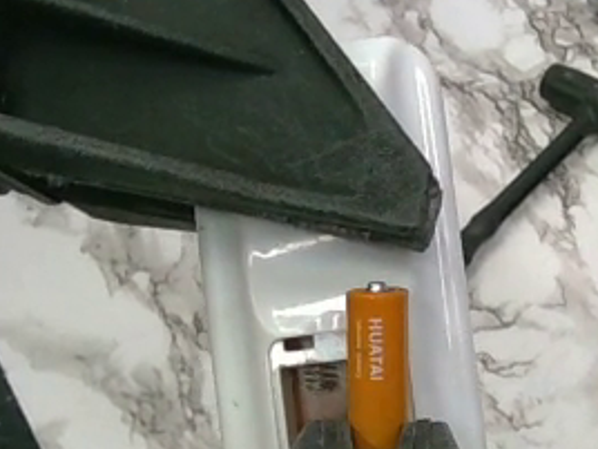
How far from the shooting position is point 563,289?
41.7 centimetres

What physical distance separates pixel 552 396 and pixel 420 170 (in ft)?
0.877

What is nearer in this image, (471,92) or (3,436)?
(3,436)

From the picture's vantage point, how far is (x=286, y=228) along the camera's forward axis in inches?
6.27

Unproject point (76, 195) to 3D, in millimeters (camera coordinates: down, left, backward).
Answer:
(-5, 45, -192)

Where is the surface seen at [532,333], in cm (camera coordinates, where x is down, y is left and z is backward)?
(5.2, -11.1, -40.7)

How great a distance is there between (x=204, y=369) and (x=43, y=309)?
117mm

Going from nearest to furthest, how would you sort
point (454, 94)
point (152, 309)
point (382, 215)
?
point (382, 215), point (152, 309), point (454, 94)

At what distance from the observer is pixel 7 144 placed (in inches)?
5.78

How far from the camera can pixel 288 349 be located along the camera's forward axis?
0.155m

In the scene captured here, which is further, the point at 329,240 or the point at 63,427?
the point at 63,427

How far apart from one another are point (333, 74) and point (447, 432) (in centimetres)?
6.2

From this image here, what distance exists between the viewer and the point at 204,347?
46.4 centimetres

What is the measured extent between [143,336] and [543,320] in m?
0.213

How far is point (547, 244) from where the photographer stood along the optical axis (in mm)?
437

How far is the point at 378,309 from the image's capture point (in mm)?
138

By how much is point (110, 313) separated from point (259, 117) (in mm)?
367

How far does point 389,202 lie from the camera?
14.7cm

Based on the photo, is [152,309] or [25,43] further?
[152,309]

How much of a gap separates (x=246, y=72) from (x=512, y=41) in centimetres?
41.9

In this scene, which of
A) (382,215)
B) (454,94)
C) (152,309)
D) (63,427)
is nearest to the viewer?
(382,215)

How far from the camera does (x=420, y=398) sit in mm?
151

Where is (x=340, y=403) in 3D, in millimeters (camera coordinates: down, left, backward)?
(31, -7, -153)
